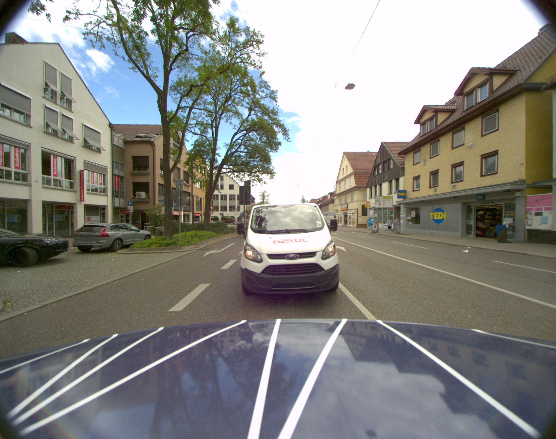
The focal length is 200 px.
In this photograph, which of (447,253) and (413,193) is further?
(413,193)

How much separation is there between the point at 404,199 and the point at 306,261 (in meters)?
22.3

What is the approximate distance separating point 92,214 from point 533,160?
36171 mm

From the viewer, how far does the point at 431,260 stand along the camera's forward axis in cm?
731

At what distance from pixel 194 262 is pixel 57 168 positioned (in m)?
17.3

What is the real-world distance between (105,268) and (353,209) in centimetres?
3514

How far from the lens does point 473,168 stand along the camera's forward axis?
13828 mm

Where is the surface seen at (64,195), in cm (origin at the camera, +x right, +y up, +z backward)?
(-1788, 219, -1623)

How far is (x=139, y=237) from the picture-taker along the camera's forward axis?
1317 centimetres

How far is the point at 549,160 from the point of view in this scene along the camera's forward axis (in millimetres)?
10919

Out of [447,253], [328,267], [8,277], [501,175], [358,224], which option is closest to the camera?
[328,267]

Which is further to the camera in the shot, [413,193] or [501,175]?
[413,193]

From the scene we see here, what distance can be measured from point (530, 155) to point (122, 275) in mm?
20431

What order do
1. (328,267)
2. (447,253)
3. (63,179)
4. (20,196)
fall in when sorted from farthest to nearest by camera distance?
(63,179) > (20,196) > (447,253) > (328,267)

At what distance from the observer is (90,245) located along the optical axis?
10.3 meters

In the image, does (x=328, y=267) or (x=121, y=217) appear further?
(x=121, y=217)

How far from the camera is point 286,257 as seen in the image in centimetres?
327

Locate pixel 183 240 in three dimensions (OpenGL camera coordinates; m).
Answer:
(-6.28, -1.24, -12.79)

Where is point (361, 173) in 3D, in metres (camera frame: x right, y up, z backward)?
(14.62, 8.52, -34.69)

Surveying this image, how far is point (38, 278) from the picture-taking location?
634cm

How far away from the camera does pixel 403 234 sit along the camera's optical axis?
19.9 metres

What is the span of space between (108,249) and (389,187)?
27.6m

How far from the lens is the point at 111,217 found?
818 inches
